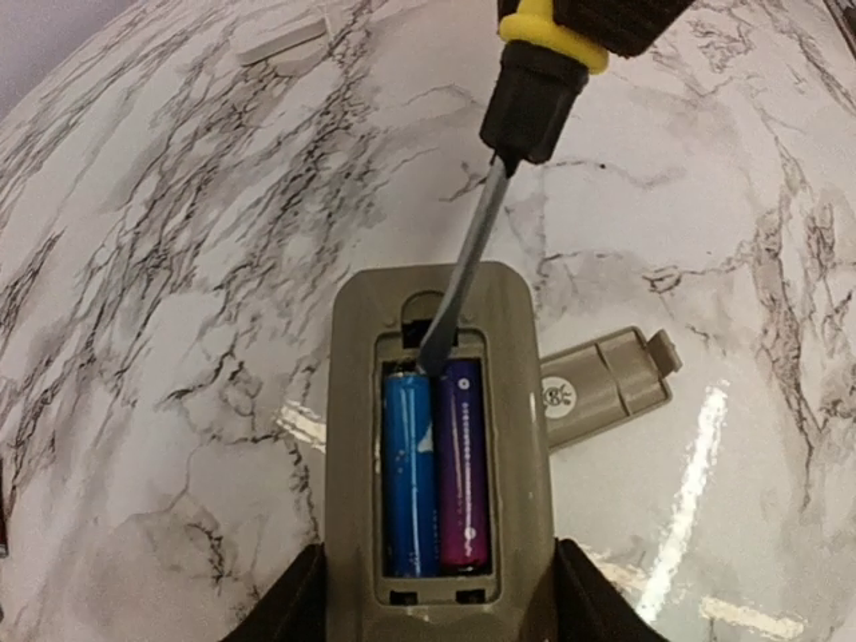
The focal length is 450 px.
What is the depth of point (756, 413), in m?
0.105
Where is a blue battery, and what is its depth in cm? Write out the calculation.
Pixel: (411, 547)
Edge pixels: (383, 476), (435, 474)
Apparent size = sqrt((435 - 383)**2 + (476 - 474)**2) = 52 px
Real size ~ 1.0 cm
Depth = focal length * real size / apparent size = 450 * 1.0 / 52 = 8.7 cm
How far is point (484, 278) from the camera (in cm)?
10.1
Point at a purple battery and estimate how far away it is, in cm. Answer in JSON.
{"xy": [459, 420], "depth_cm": 8.8}
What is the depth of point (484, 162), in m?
0.154
